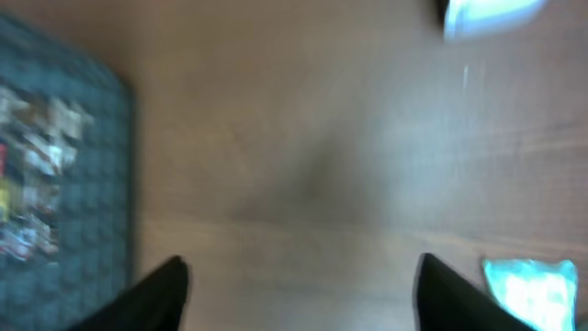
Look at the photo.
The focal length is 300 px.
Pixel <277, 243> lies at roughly 37.0 centimetres from the camera.
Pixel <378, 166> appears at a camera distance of 34.3 centimetres.
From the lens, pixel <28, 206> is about 26.1 centimetres away.
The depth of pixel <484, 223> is 31.9 centimetres.
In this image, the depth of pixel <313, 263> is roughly 36.0 centimetres.
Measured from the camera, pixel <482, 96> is 31.8 centimetres away.
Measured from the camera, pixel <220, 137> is 38.5 centimetres away.
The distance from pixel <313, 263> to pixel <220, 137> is 19.6 centimetres.
